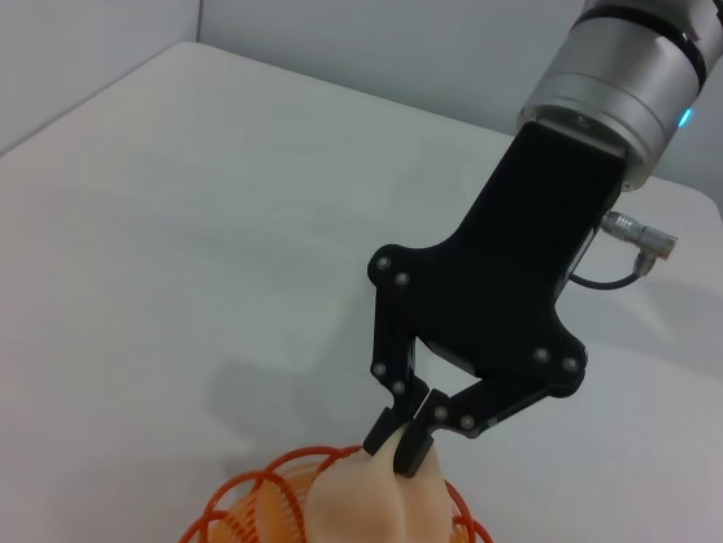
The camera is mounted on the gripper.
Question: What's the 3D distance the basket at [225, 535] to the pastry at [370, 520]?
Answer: I get 75 millimetres.

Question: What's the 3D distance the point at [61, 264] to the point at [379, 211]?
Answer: I get 260 millimetres.

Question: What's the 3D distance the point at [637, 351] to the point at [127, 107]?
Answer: I get 469 millimetres.

